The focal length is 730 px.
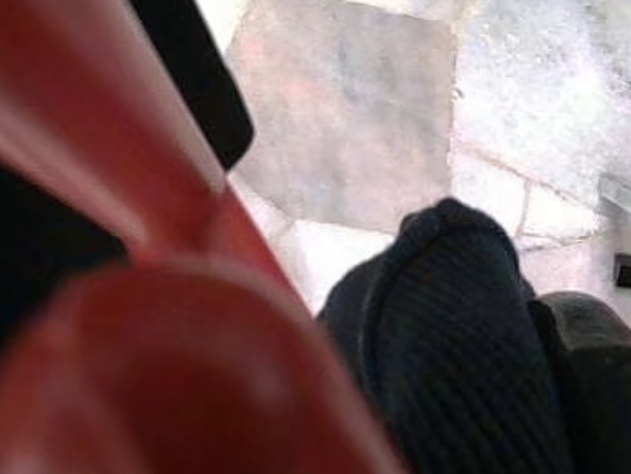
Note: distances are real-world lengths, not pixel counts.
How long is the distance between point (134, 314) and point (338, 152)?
65.7cm

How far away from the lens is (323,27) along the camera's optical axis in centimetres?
77.2

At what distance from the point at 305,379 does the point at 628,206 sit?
616 mm

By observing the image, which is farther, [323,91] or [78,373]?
[323,91]

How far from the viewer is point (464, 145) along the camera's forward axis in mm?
706

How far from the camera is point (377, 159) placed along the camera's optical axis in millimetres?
715

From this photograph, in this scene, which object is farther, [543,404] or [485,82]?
[485,82]

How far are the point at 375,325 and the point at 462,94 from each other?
2.241 feet

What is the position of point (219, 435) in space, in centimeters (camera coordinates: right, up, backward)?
(-0.9, -1.8, -6.6)

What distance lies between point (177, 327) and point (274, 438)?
1.4cm

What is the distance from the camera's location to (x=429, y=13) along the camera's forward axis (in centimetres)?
75.7

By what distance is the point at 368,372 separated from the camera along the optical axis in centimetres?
7.1

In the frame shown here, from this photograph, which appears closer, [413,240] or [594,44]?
[413,240]

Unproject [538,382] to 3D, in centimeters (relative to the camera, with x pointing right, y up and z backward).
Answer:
(2.0, -1.3, -6.3)

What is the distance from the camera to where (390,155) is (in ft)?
2.34

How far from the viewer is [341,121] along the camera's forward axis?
73.3cm

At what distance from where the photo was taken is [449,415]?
66 mm
